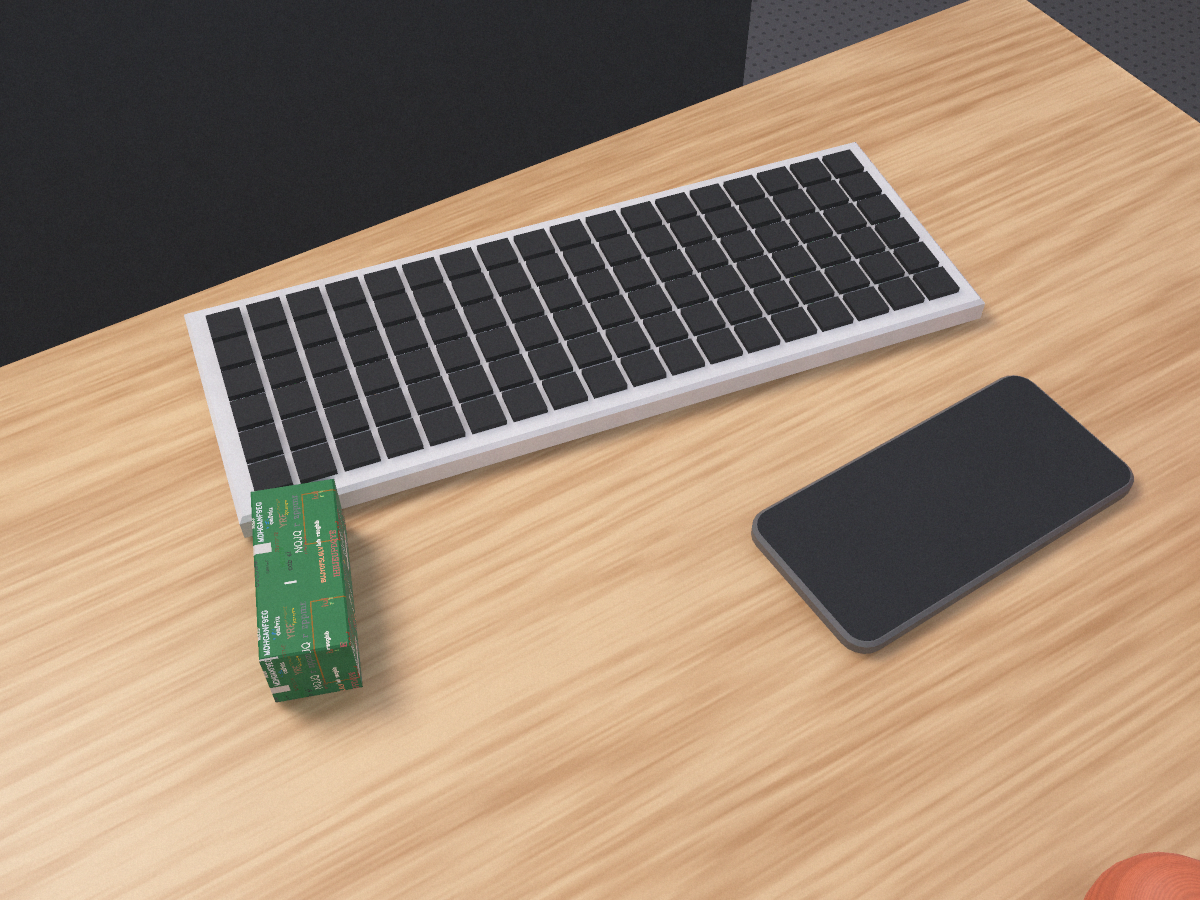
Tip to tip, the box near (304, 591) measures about 8.5 cm.
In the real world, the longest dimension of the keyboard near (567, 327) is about 35.5 cm.
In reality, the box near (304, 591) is 3.6 cm wide.
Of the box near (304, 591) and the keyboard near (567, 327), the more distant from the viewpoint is the keyboard.
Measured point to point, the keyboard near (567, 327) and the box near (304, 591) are 18.4 cm apart.
